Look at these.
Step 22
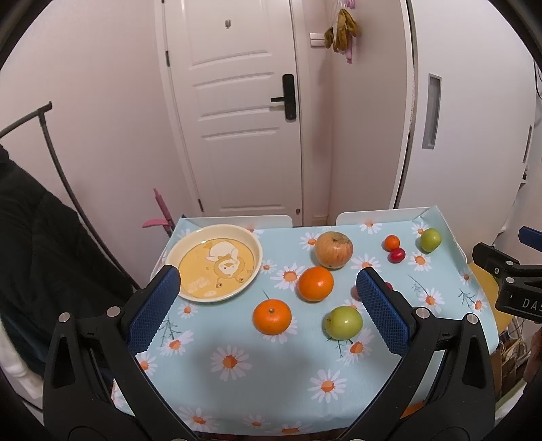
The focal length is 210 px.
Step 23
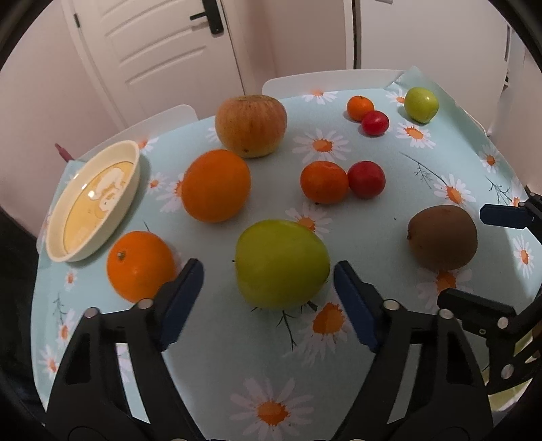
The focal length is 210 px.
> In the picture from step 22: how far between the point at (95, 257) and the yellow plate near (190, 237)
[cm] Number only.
33.0
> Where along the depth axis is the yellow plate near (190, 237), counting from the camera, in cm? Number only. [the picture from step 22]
44.3
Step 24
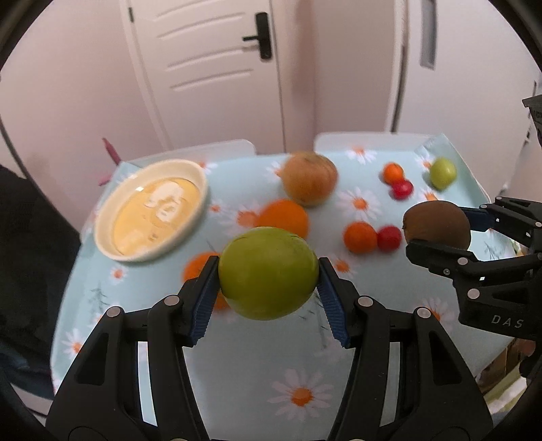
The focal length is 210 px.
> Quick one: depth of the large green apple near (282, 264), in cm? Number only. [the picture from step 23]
9.3
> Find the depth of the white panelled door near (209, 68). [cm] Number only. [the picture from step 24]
90.8
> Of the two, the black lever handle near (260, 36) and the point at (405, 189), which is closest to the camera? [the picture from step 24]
point at (405, 189)
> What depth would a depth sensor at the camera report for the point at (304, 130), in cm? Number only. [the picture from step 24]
121.3
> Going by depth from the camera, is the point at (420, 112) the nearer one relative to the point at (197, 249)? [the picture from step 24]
No
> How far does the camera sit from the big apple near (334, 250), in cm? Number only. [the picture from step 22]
34.3
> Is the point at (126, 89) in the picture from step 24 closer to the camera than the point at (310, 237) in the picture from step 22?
No
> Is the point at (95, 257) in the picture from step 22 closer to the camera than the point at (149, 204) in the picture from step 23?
No
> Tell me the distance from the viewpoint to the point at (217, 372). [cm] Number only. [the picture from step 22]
22.8
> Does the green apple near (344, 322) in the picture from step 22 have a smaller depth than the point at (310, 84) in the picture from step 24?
Yes
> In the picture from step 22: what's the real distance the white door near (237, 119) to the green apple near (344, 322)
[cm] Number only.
117.7
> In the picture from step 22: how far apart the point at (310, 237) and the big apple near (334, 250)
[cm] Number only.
11.1
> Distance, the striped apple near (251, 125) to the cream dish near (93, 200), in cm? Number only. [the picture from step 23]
25.5
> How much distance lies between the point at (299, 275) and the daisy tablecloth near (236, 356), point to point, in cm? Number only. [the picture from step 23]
7.5
